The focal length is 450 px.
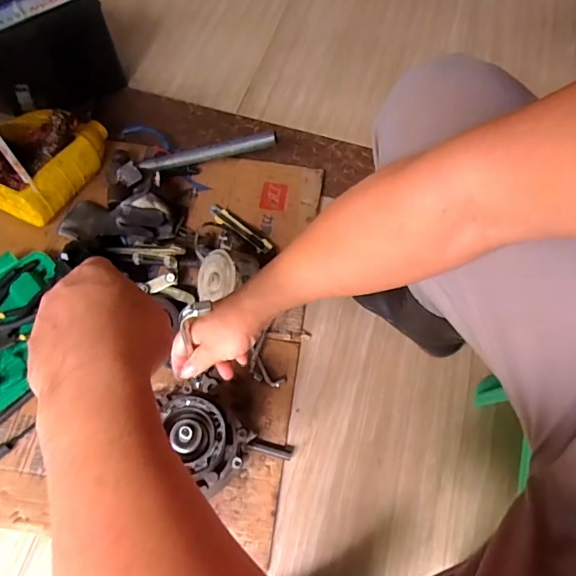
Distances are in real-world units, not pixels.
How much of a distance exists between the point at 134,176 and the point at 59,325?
0.649m

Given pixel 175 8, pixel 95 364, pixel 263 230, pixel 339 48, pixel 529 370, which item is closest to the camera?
pixel 95 364

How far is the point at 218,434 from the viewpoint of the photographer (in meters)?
0.518

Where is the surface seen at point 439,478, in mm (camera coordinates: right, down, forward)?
(230, 288, 679)

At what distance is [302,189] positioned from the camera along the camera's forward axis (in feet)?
2.927

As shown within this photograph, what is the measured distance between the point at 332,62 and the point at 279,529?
1006mm

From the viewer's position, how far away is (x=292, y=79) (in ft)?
3.463

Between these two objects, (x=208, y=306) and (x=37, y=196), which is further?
(x=37, y=196)

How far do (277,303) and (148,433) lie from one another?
234 millimetres

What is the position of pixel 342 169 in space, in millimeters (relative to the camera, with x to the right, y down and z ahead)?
(113, -243, 924)

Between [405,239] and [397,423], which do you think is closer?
[405,239]

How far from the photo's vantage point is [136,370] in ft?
0.711

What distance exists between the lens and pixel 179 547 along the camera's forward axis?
163 mm

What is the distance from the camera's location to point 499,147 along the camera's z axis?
0.845 ft

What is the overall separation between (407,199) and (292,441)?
1.636ft

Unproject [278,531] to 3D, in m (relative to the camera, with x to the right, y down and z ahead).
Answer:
(-0.013, 0.347, 0.639)

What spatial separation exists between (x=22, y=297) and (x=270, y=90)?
672mm

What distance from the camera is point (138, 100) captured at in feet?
3.183

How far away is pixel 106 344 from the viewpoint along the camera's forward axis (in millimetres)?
218

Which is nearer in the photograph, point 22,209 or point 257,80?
point 22,209

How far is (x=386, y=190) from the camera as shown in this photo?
0.305 m

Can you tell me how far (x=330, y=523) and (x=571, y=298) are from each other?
46.6 cm

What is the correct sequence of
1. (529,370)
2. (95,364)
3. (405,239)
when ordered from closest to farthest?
(95,364) → (405,239) → (529,370)
